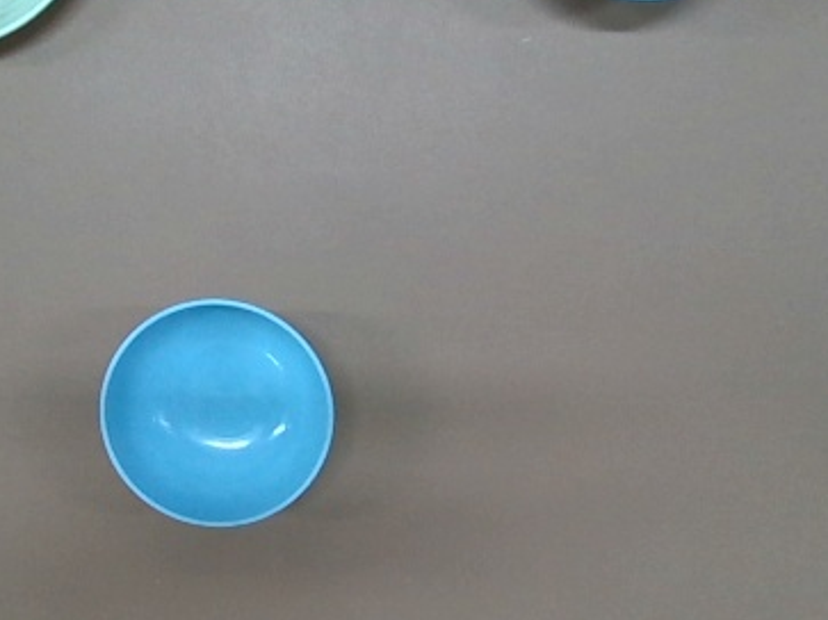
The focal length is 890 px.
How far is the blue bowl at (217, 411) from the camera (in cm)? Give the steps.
Physical size ≈ 13.7 cm
Edge pixels: (101, 413), (334, 413)
Size in the image = 334 - 101 = 233 px
Distance from the camera = focal length · physical size / size in the image = 890 · 13.7 / 233 = 52.3 cm
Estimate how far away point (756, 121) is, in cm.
52.6
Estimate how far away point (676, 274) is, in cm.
54.5
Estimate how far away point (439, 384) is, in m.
0.56
